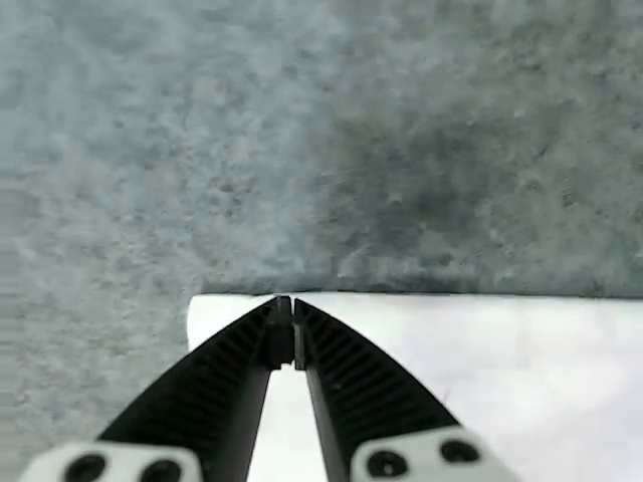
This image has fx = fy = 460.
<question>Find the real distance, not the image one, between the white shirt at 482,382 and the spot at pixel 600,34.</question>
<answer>About 113 millimetres, straight-line.</answer>
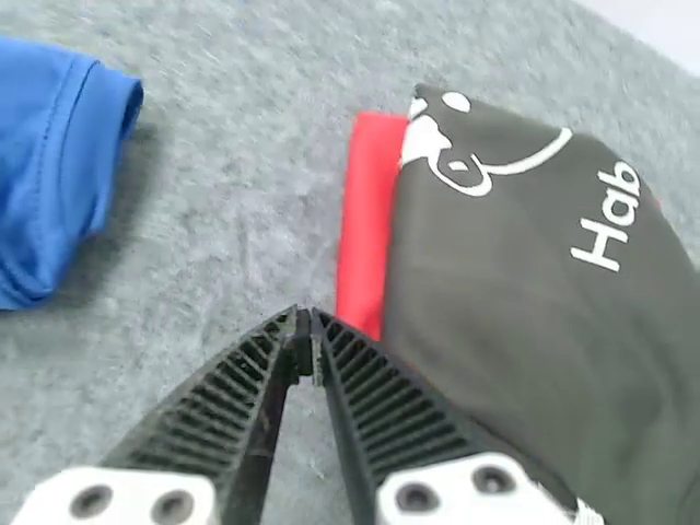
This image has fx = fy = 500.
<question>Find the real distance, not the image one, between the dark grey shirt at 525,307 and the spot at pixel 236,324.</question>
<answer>About 106 millimetres, straight-line.</answer>
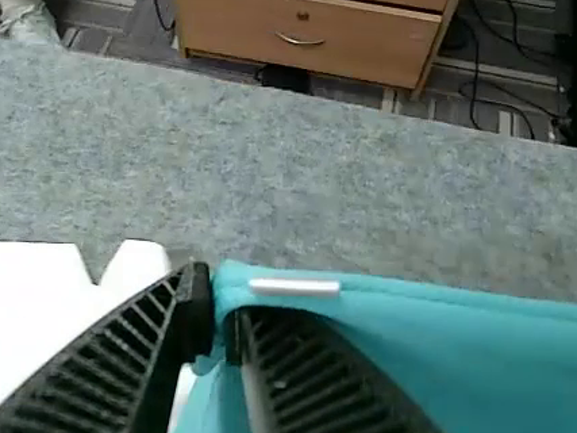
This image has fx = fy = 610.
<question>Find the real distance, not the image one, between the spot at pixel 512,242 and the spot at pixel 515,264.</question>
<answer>About 15 millimetres, straight-line.</answer>
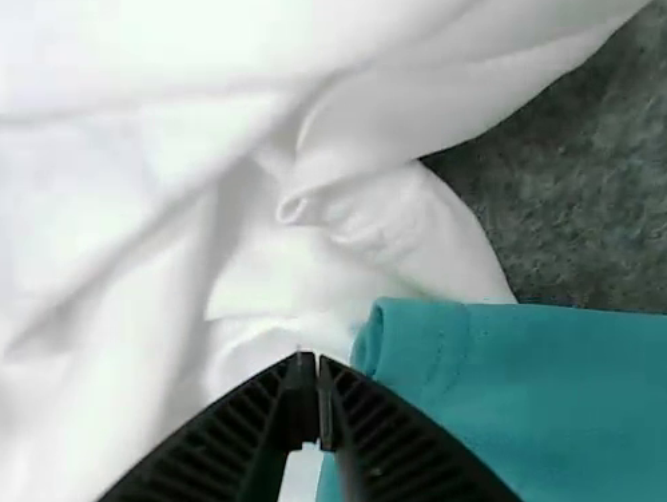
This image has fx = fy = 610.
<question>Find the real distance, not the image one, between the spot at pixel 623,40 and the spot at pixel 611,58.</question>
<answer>About 4 millimetres, straight-line.</answer>
